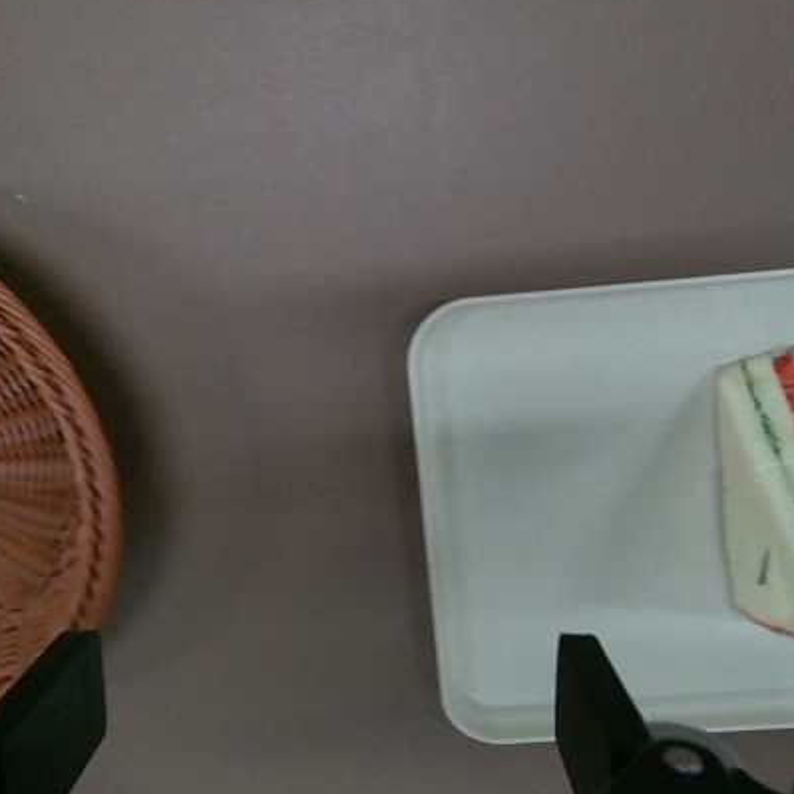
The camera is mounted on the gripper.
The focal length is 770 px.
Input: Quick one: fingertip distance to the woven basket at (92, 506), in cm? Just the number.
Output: 24.7
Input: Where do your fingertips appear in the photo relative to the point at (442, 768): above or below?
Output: above
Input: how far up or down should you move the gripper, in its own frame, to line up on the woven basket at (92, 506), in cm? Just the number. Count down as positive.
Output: 3.5
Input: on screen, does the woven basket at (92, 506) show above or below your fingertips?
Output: above
